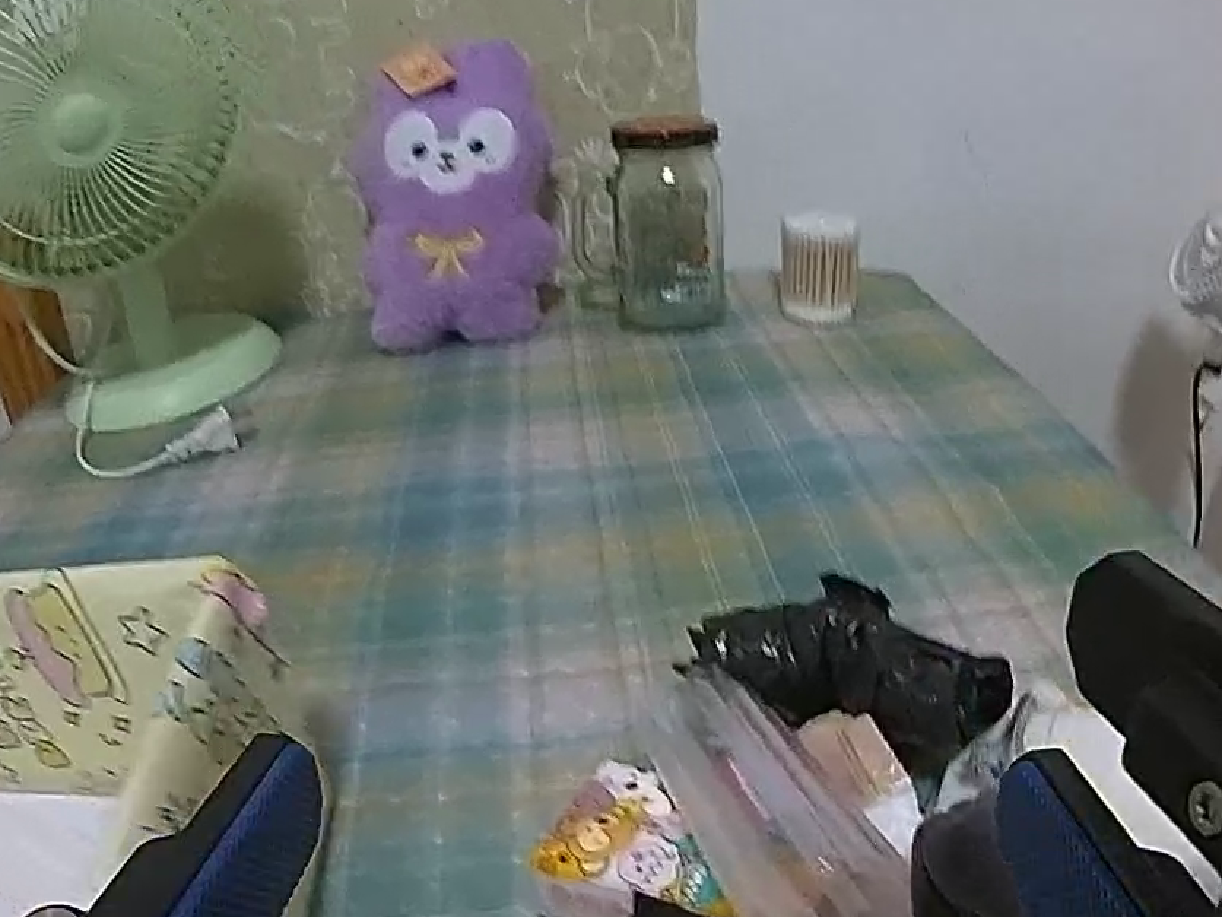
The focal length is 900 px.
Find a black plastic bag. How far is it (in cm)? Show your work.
Pixel: (832, 651)
Endpoints: (826, 712), (887, 599)
Size in the image = √((887 − 826)² + (712 − 599)²) = 128 px
Real size ≈ 4.0 cm
Distance from the camera = focal length × real size / size in the image = 900 × 4.0 / 128 = 28.1 cm
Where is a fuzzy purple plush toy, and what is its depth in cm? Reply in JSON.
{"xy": [451, 164], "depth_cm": 56.0}
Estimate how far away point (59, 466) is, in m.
0.485
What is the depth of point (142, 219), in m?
0.452
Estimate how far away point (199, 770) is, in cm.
17.4
